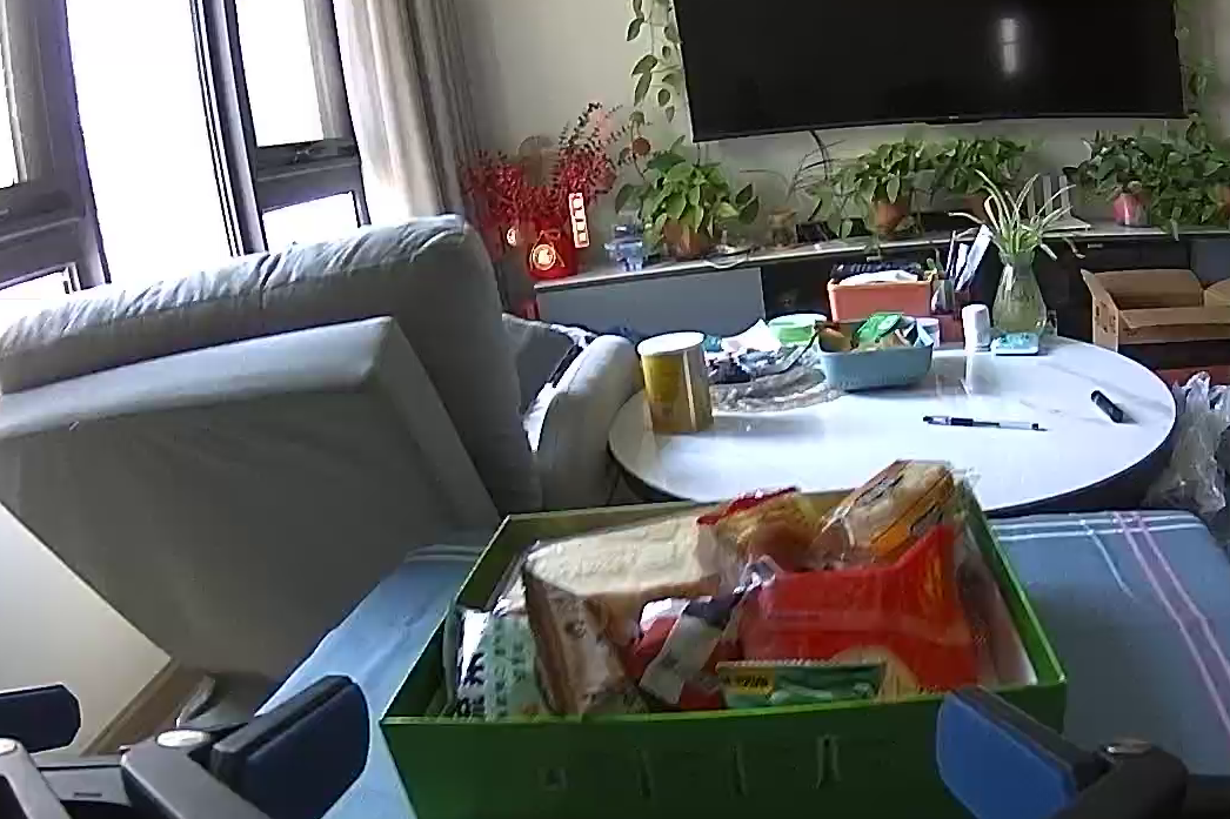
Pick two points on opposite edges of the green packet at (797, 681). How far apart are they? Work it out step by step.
Real size ~ 6.6 cm
Edges: (720, 686), (885, 676)
Apparent size = sqrt((885 - 720)**2 + (686 - 676)**2) = 165 px
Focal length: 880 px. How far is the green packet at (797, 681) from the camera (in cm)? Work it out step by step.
Depth = focal length * real size / apparent size = 880 * 6.6 / 165 = 35.2 cm
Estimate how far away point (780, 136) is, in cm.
247.0
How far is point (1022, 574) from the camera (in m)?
0.48
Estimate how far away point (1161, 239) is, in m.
2.18
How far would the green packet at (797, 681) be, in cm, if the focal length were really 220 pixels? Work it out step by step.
Depth = focal length * real size / apparent size = 220 * 6.6 / 165 = 8.8 cm
